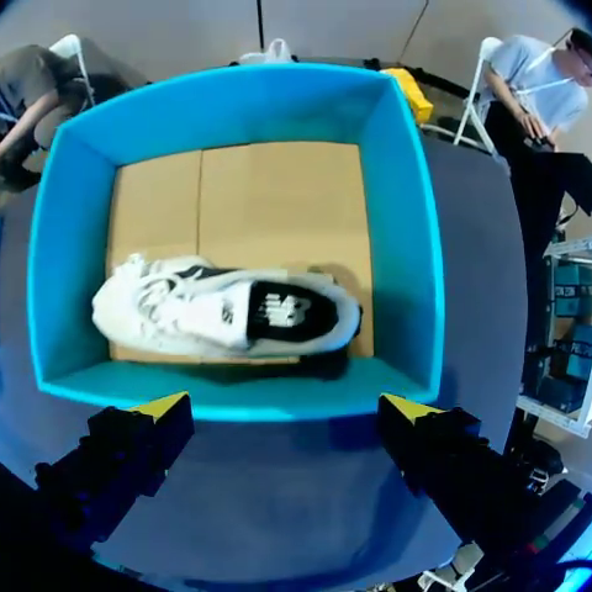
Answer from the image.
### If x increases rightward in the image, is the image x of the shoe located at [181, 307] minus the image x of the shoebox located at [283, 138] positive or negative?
negative

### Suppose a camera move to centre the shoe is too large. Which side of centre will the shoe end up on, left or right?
right

